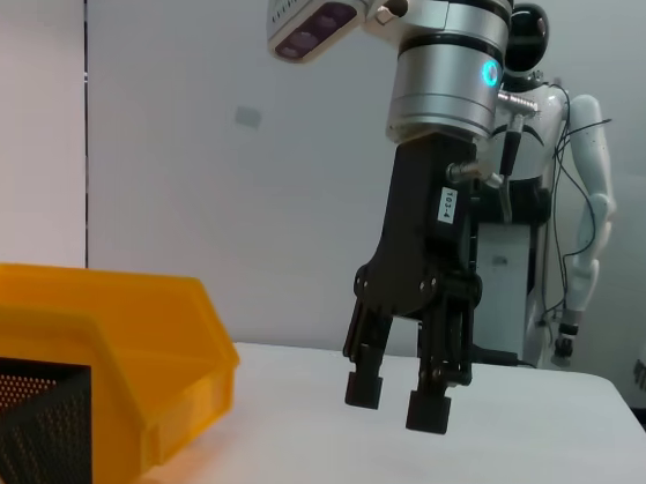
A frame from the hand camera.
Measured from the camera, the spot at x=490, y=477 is 0.480 m away.
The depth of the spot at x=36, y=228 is 0.749 m.
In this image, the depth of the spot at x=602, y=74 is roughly 2.532 m.
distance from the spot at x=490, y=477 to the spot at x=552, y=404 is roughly 0.174 m
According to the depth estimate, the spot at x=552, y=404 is 0.628 m from the camera.
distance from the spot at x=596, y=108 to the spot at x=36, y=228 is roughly 1.882 m
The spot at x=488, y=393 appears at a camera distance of 0.652 m.
